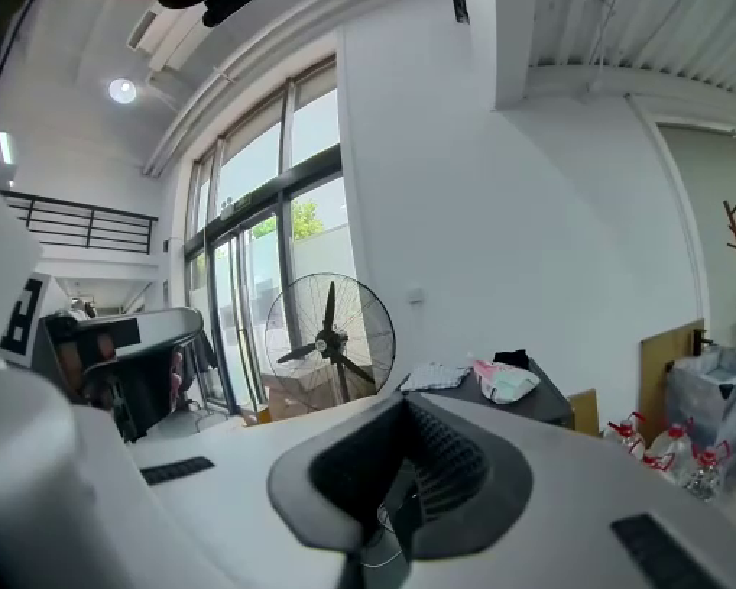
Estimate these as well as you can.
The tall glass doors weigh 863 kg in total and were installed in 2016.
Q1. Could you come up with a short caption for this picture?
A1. A gripper's view of a bright, white-walled room

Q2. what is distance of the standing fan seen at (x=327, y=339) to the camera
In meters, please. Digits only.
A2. 1.33

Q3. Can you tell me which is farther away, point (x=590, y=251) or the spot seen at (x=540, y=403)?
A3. point (x=590, y=251)

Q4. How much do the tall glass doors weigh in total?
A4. The tall glass doors weigh 863 kg in total.

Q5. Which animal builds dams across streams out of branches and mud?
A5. Beavers build dams across streams out of branches and mud.

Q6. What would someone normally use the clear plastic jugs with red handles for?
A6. Holding water or other liquids

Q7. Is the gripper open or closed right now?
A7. Open

